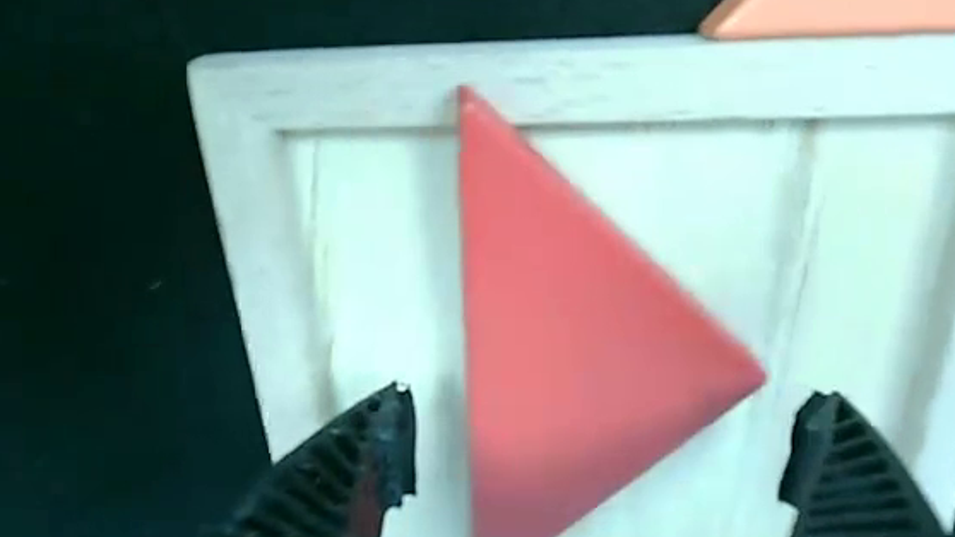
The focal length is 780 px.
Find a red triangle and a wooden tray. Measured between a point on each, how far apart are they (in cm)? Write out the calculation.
Red triangle: pixel (599, 366), depth ≈ 12.6 cm
Wooden tray: pixel (836, 188), depth ≈ 12.6 cm
Offset across the image ≈ 4.8 cm
Depth offset = 12.6 − 12.6 = 0.0 cm
Total distance = √(offset across the image² + depth offset²) = √(4.8² + 0.0²) = 4.8 cm
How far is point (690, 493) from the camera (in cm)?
15.6
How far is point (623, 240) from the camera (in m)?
0.12
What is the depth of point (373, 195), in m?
0.12
